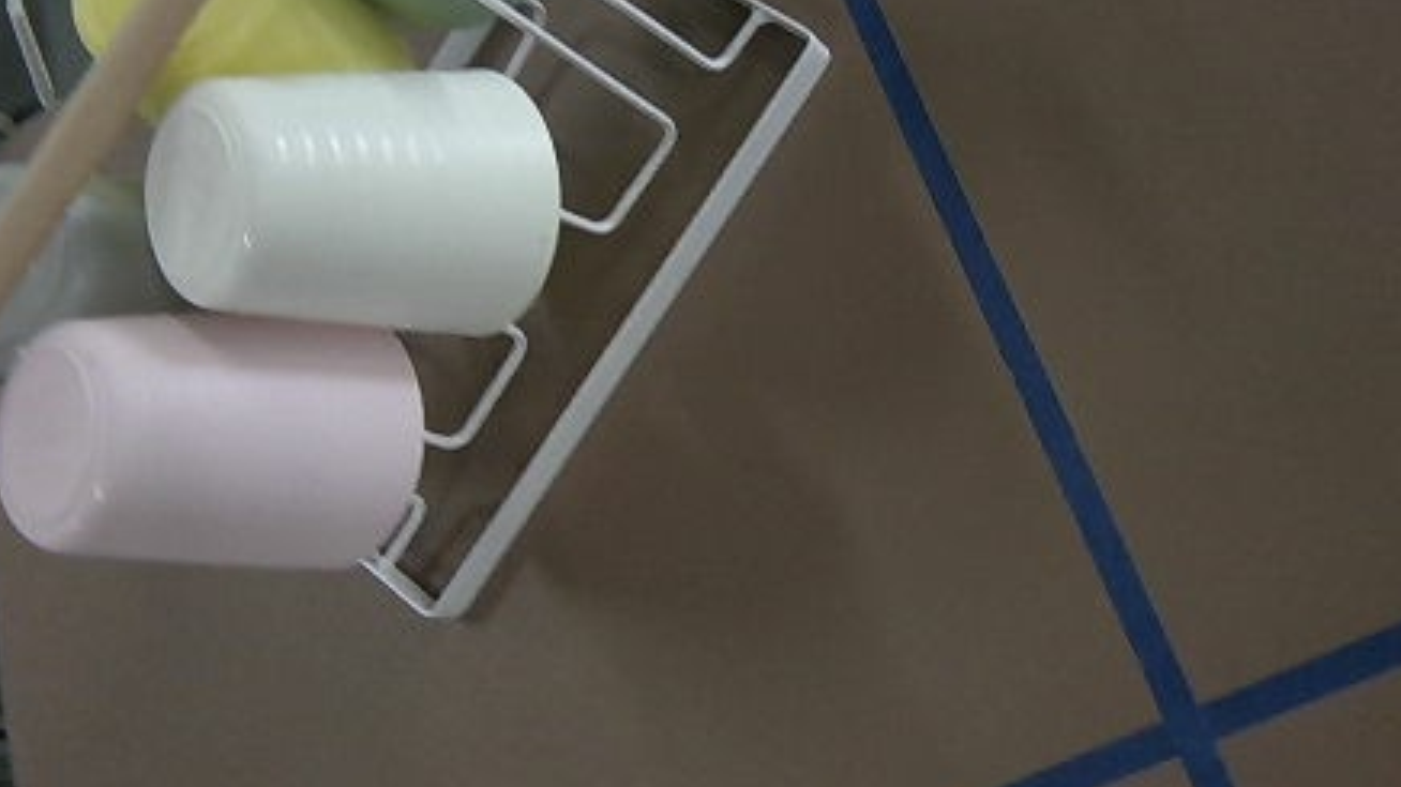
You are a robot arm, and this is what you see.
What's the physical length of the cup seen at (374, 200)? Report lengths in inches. 3.9
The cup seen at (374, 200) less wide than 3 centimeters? no
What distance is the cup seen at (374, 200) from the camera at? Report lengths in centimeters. 36.9
